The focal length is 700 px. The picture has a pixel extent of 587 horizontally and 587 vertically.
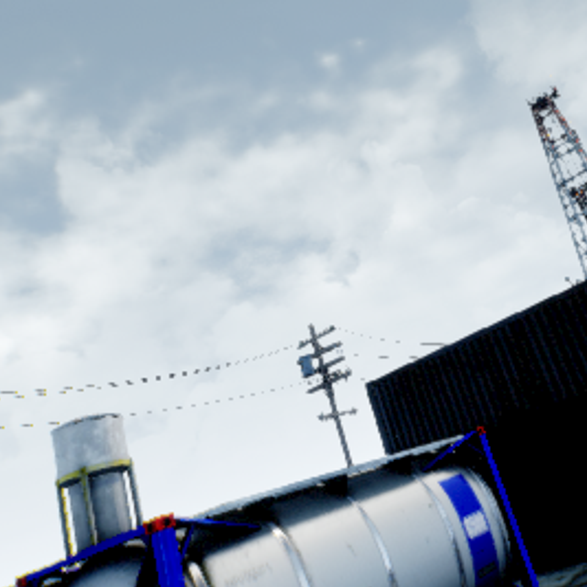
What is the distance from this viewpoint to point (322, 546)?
9.45 metres

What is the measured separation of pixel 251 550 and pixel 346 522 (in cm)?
164

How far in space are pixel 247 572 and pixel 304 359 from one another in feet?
69.5

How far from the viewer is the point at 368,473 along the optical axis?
452 inches

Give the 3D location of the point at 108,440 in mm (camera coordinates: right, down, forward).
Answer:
(-10934, 8772, 47452)

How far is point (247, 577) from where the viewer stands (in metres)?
8.56

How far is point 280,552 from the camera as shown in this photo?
356 inches

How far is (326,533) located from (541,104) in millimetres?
71945

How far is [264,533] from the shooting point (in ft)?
30.2

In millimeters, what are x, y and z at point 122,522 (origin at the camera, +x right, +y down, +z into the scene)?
(-9778, 13376, 46576)

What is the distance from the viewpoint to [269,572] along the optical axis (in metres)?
8.76

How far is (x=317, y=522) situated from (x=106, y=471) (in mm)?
39607

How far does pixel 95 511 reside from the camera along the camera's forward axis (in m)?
46.2

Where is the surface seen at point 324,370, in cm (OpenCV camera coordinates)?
(147, 304, 2974)

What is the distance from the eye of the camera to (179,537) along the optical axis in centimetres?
878

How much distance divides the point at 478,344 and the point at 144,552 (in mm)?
14742

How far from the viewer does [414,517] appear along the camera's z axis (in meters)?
10.8

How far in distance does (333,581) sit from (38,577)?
3.52 m
